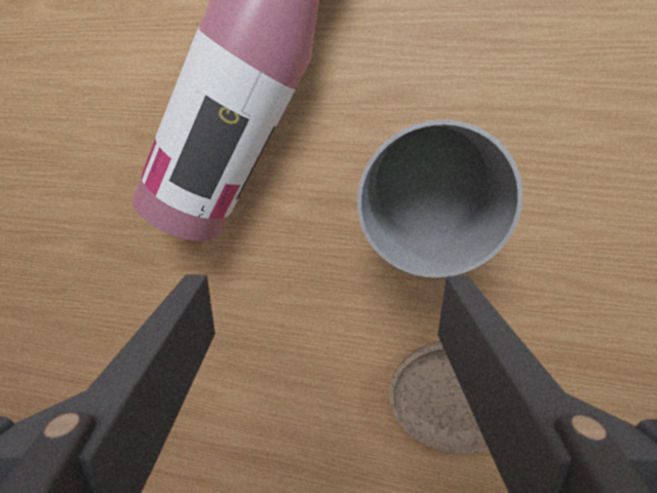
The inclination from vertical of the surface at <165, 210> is 80°.
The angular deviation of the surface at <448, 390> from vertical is 90°.
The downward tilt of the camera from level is 68°.
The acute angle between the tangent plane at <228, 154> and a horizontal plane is 46°.
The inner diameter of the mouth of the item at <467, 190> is 5.6 cm.
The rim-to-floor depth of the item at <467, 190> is 5.8 cm.
